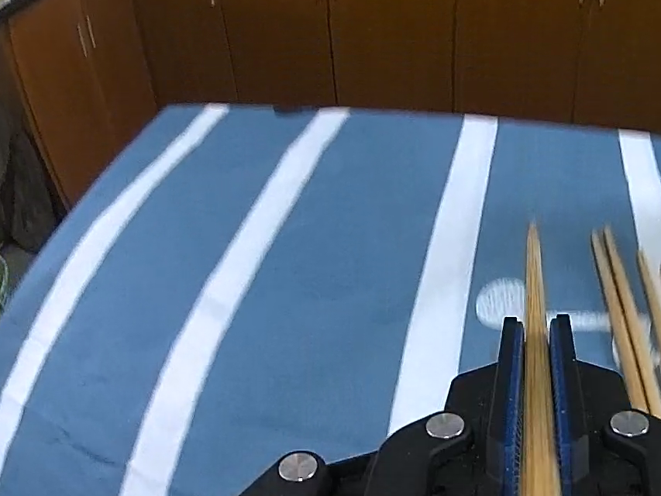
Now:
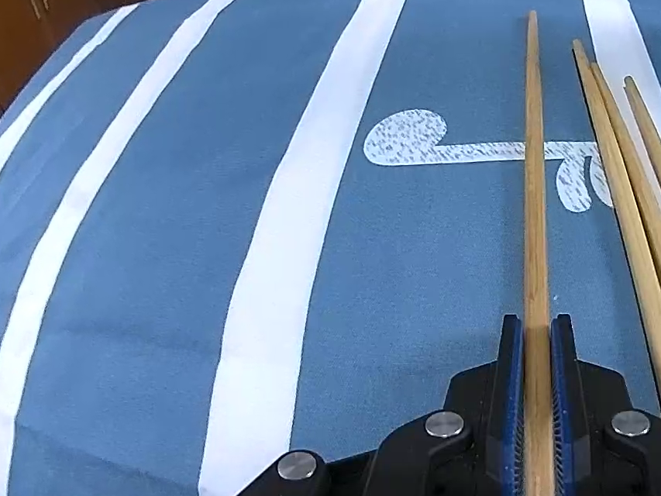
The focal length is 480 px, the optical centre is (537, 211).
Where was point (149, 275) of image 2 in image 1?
[309, 388]
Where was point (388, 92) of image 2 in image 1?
[488, 260]
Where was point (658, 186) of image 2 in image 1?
out of view
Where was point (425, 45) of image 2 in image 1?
[510, 219]
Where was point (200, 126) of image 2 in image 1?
[330, 265]
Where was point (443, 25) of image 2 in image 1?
[522, 200]
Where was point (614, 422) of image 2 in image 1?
on the gripper
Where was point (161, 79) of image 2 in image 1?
[277, 206]
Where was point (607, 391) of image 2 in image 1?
on the gripper
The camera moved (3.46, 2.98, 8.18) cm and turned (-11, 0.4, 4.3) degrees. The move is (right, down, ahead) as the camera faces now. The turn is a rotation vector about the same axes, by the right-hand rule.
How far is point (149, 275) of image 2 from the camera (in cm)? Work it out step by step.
Match in image 1: (309, 388)
Lens distortion: too large to triangulate
Depth ~ 12.9 cm
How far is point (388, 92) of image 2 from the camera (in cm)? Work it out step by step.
Match in image 1: (488, 260)
Lens distortion: too large to triangulate
Depth ~ 19.7 cm
